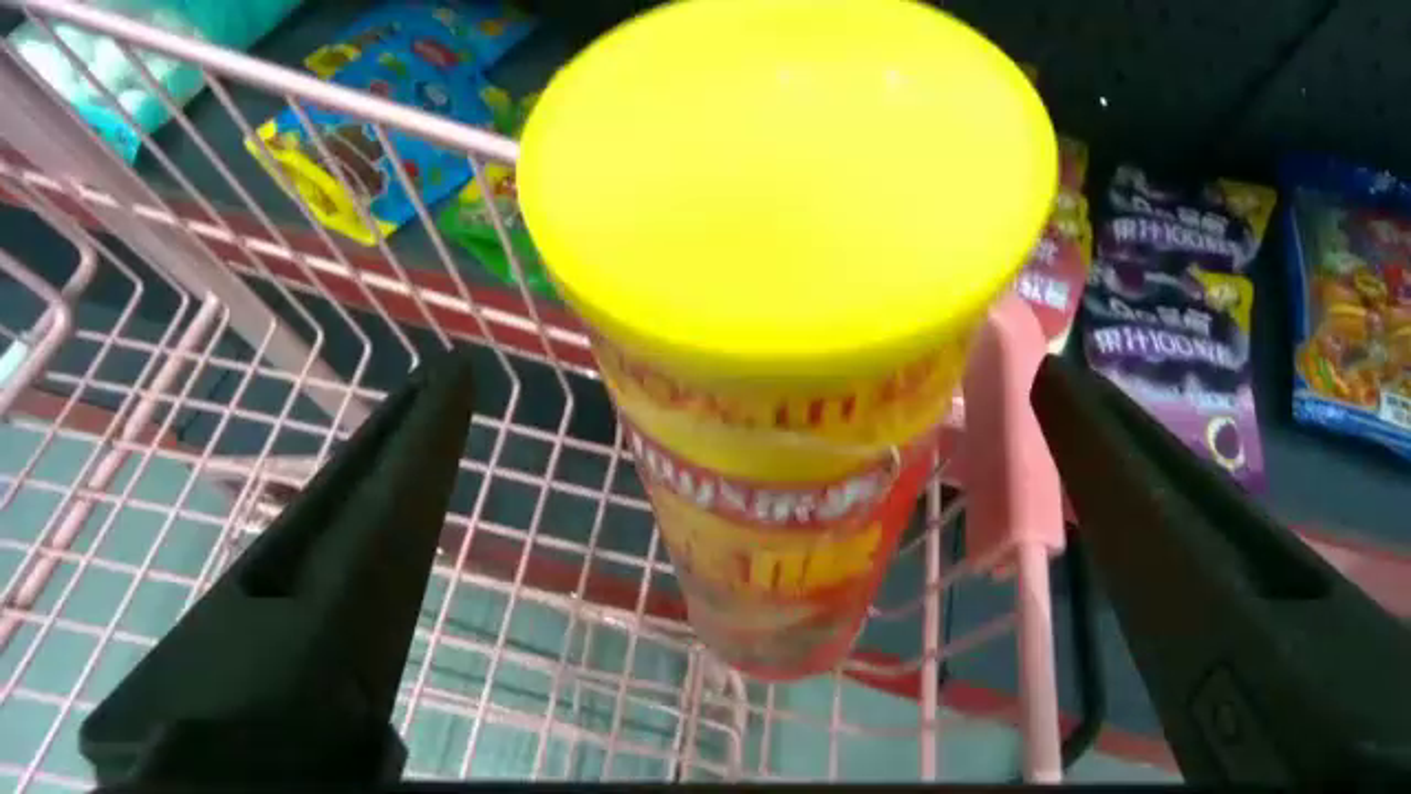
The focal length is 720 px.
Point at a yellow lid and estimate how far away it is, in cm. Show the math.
Position in the image: (790, 151)
Edge pixels: (519, 188), (1052, 188)
Apparent span = 1052 − 519 = 533 px
True span ≈ 6.8 cm
Depth = focal length × true span / apparent span = 720 × 6.8 / 533 = 9.2 cm
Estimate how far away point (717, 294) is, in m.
0.09
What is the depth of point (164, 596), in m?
0.82
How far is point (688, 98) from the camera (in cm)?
9.7
